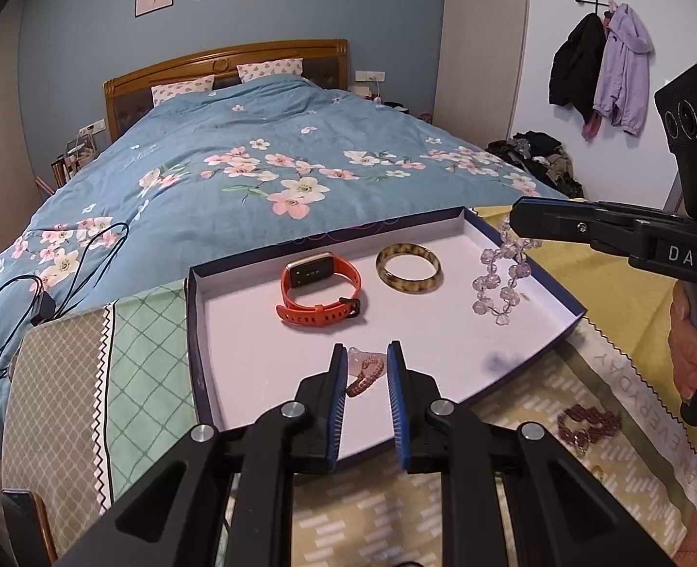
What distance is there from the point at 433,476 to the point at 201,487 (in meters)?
0.143

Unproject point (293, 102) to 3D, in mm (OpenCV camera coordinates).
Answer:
(-308, -973, 1387)

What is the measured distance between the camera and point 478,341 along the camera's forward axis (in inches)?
8.59

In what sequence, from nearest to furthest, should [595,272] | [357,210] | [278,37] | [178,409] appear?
1. [178,409]
2. [595,272]
3. [357,210]
4. [278,37]

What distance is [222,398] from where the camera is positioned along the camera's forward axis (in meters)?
0.180

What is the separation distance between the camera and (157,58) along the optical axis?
1.296m

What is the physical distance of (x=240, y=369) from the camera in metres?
0.197

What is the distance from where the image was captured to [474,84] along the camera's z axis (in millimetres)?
1753

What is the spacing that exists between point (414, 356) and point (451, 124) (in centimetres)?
253.1

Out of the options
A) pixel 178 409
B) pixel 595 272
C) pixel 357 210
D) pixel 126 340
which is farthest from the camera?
pixel 357 210

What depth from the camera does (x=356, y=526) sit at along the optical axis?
0.123 m

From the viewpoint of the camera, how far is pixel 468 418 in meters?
0.071

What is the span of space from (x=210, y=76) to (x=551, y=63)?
2149 millimetres

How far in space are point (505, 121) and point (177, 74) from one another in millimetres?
2272

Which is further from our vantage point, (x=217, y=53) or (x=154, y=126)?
(x=217, y=53)

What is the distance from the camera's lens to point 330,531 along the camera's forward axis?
12.1 cm

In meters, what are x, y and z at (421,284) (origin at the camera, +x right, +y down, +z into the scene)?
(0.063, 0.001, 0.255)

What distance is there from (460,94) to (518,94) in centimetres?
58.6

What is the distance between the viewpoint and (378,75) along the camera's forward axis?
6.471 ft

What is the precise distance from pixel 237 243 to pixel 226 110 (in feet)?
4.255

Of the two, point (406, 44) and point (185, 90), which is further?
point (406, 44)

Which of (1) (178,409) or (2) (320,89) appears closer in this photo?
(1) (178,409)

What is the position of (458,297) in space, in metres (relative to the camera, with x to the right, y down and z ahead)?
(0.098, 0.012, 0.255)
